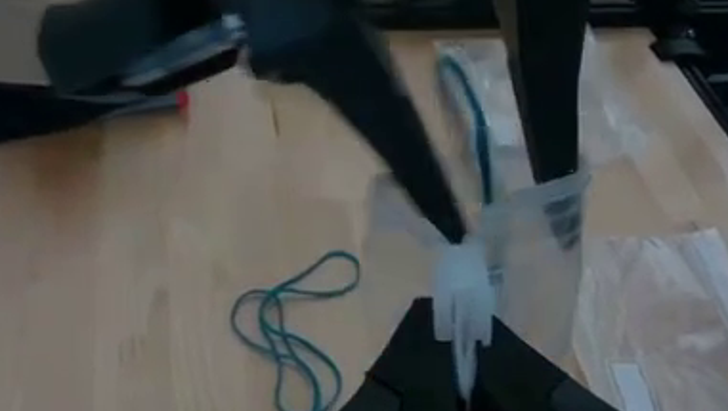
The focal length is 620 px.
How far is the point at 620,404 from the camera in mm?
389

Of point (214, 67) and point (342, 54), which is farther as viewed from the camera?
point (214, 67)

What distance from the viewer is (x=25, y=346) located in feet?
1.21

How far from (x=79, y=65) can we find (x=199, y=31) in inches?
1.25

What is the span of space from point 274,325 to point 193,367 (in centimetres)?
5.4

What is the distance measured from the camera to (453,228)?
0.517ft

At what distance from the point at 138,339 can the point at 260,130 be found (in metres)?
0.19

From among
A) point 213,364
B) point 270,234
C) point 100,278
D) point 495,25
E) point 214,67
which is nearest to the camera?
point 214,67

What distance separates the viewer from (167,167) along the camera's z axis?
1.524 feet

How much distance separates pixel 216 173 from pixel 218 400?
174 mm

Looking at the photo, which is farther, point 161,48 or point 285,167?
point 285,167

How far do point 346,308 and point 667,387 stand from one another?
22.1 cm

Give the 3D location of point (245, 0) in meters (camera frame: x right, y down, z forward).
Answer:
(-0.027, -0.047, 0.144)

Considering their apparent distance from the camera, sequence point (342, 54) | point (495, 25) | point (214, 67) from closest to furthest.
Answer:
point (342, 54)
point (214, 67)
point (495, 25)

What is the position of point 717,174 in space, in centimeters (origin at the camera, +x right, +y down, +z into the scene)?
(31.4, -2.7, 53.2)

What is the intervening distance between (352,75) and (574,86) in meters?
0.05

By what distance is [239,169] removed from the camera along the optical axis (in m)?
0.47

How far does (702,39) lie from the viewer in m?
0.68

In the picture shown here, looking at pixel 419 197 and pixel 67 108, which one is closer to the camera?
pixel 419 197

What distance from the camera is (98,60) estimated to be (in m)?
0.15

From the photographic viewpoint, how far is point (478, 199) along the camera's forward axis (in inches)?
18.97

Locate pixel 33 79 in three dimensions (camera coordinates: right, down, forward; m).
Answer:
(-0.206, -0.079, 0.395)

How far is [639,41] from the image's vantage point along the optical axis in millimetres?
644
